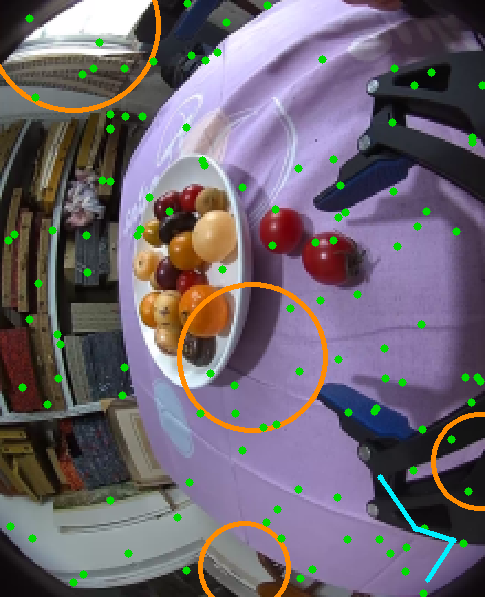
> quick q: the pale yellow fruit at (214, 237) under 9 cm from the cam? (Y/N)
N
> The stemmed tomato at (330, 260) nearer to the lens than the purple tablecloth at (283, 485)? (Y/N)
Y
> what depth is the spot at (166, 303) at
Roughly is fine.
around 21 cm
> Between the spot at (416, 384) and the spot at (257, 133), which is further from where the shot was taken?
the spot at (257, 133)
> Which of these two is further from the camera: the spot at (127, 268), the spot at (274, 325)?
the spot at (127, 268)
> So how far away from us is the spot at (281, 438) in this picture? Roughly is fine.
around 18 cm
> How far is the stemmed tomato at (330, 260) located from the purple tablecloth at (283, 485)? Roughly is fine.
around 22 cm
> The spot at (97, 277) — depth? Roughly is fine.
around 107 cm
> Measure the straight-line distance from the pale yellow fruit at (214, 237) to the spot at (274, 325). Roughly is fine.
around 8 cm
